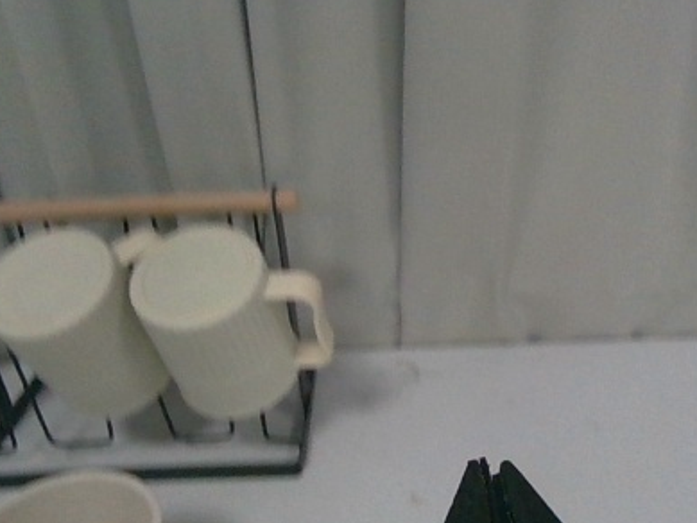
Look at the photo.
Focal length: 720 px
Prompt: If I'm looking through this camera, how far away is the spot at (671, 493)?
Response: 42.4 cm

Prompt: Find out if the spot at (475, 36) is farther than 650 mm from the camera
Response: No

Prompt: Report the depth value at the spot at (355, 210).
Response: 51.2 cm

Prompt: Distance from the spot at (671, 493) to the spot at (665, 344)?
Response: 17.0 cm

